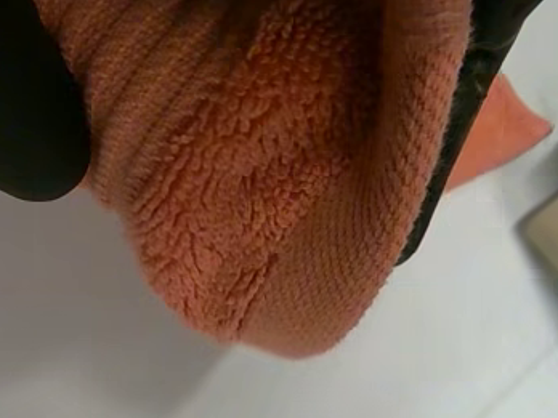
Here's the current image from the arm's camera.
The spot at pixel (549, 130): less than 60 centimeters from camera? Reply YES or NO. YES
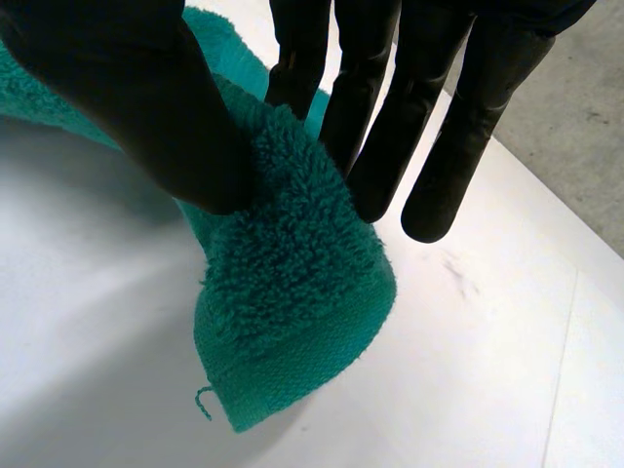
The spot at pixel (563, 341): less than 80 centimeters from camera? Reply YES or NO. YES
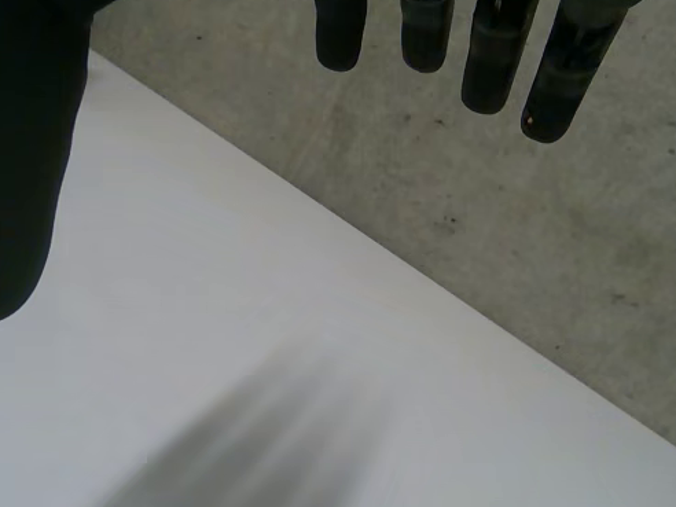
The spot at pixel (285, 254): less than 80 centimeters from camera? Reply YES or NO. YES
